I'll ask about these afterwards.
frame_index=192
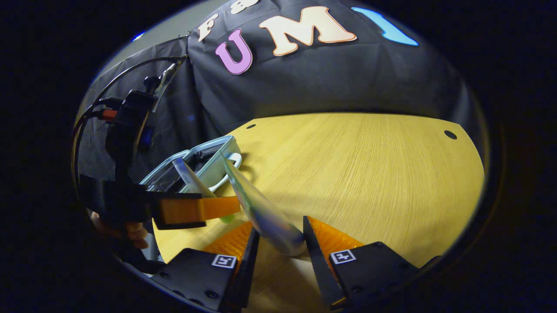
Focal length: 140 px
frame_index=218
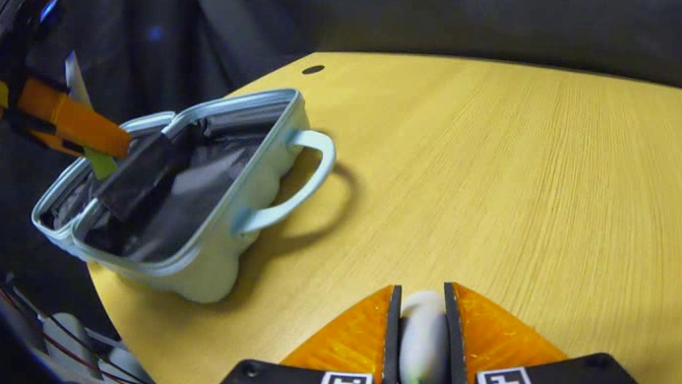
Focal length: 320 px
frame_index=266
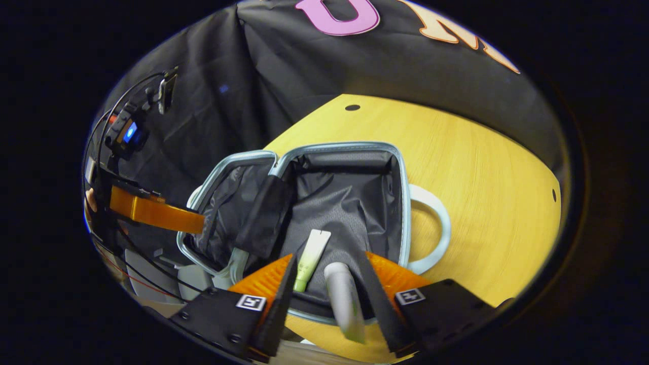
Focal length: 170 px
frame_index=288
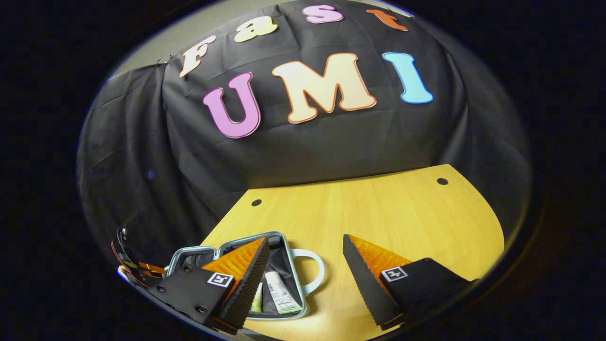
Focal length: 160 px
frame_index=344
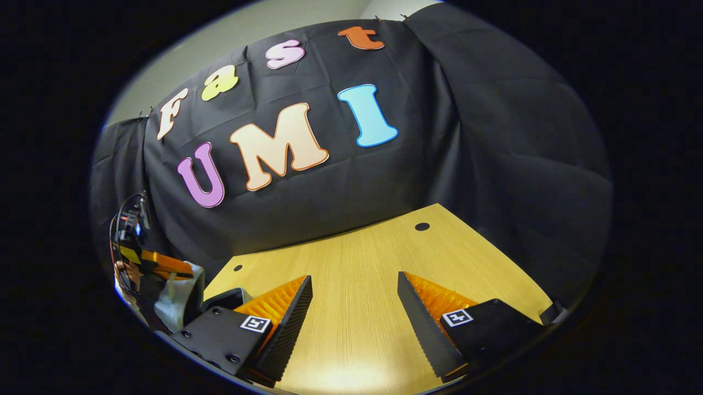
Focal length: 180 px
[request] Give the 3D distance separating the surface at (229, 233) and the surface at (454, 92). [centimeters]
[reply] 132.5cm
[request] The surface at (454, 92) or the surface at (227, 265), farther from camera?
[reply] The surface at (227, 265)
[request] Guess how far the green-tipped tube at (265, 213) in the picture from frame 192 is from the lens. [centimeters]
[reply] 9.0cm
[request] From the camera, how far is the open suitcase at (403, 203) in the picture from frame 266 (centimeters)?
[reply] 19.6cm
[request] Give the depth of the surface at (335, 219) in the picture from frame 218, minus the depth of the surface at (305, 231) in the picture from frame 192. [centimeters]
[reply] 19.8cm
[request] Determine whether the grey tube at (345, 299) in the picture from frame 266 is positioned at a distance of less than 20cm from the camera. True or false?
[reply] True
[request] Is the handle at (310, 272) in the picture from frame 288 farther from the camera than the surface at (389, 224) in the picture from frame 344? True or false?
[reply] False
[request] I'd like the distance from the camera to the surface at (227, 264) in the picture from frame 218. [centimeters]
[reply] 26.5cm
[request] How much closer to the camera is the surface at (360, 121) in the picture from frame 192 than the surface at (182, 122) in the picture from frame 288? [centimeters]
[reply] 25.2cm
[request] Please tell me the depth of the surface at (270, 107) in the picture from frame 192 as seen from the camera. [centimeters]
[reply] 71.0cm
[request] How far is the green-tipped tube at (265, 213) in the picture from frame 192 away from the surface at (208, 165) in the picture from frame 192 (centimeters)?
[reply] 24.6cm
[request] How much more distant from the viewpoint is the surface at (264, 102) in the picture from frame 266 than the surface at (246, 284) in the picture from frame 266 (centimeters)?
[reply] 70.4cm
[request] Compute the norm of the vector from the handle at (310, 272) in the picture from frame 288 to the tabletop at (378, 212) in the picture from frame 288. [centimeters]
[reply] 31.3cm
